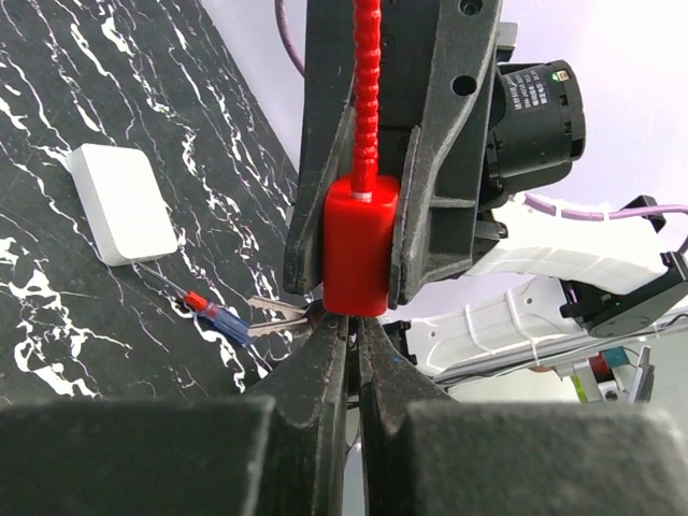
Operator: How far back from the spot at (585, 219) is the spot at (557, 292) along the optical axis? (in centimeters)
Robot: 11.4
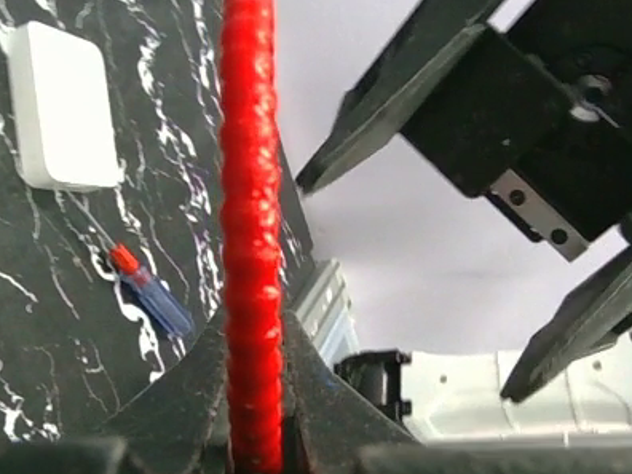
Operator: How far back from the spot at (607, 316) is the spot at (620, 85) along the optical axis? (in centimeters)
Robot: 3.7
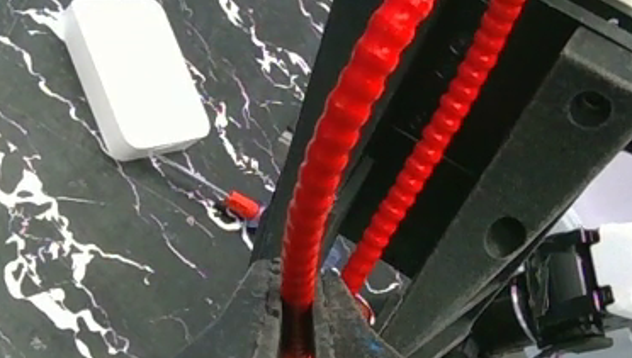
Operator: How far back from the spot at (573, 97) is the spot at (167, 257) along the optical axis? (in centimeters)
Robot: 31.4
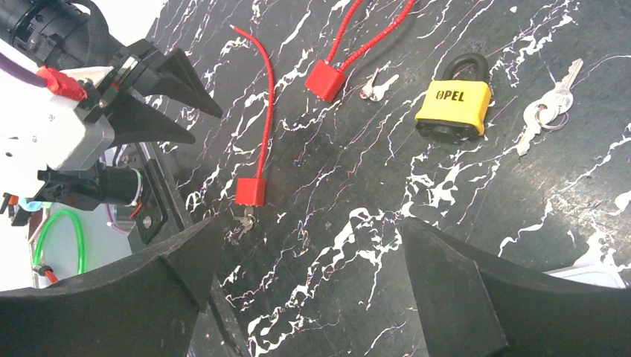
Operator: How far back from the spot at (516, 300) is the spot at (201, 326) along the optical axis? (in centimeters)
Robot: 35.5
